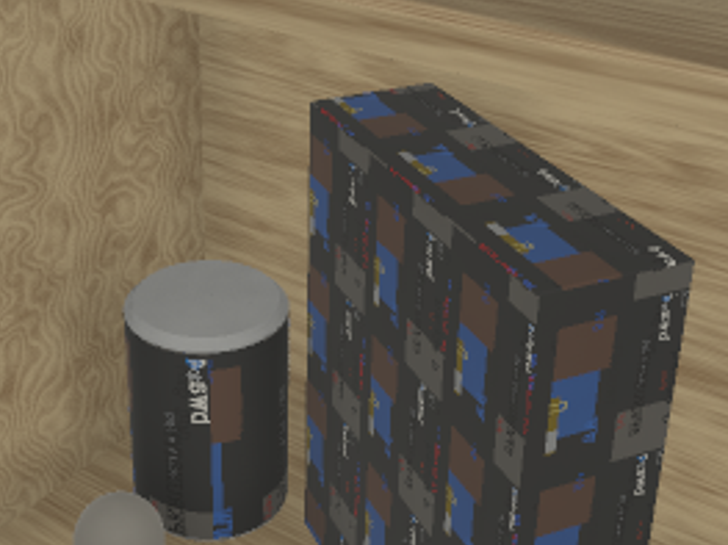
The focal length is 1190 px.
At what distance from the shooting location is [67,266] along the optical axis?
0.539 m

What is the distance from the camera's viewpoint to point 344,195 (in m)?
0.452

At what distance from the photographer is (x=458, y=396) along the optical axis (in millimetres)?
401

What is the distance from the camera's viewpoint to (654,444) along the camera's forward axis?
39.6 cm

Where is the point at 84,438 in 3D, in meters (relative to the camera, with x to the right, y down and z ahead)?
(-0.138, 0.082, 0.590)

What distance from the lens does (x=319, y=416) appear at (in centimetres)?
52.5

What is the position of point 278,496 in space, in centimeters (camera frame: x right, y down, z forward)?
(-4.1, 10.3, 56.6)

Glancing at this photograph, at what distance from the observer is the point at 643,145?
0.468m

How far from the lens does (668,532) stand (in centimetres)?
53.9

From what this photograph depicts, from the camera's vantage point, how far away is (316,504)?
550mm

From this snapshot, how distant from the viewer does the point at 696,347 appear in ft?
1.618
